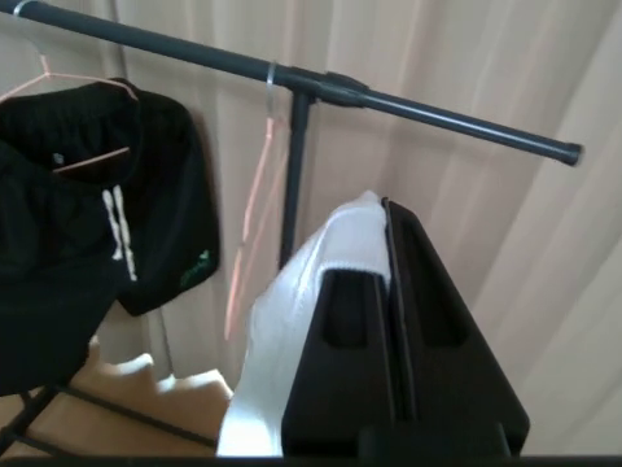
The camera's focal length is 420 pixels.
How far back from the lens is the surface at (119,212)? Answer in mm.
703 mm
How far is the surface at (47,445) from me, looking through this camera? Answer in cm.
127.5 cm
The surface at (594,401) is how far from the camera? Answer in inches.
37.8 in
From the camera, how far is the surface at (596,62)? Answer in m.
0.583 m
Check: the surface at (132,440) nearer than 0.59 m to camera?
no
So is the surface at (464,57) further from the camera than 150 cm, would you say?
no
